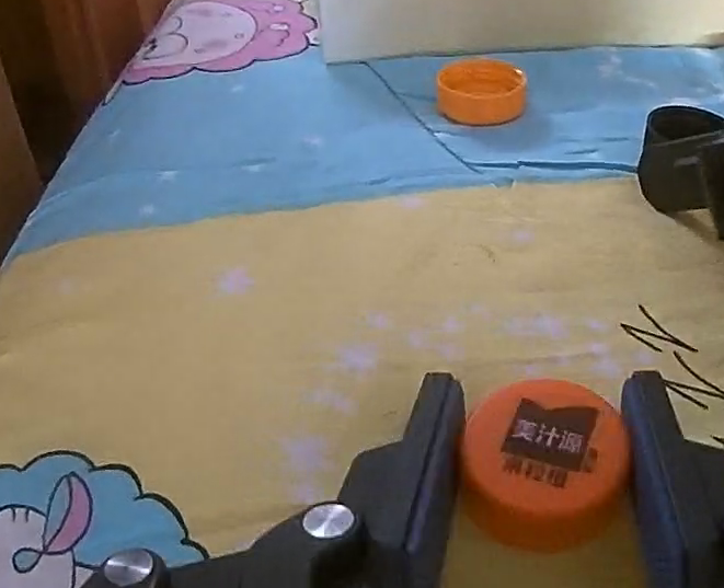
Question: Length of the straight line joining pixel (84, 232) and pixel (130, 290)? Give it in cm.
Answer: 3.5 cm

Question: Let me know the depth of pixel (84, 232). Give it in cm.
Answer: 19.0 cm

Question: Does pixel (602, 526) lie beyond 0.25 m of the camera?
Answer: no

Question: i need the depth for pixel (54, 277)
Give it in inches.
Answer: 7.0 in

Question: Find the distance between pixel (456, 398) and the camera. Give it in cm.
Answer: 11.4 cm

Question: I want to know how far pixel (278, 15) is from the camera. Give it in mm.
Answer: 309 mm

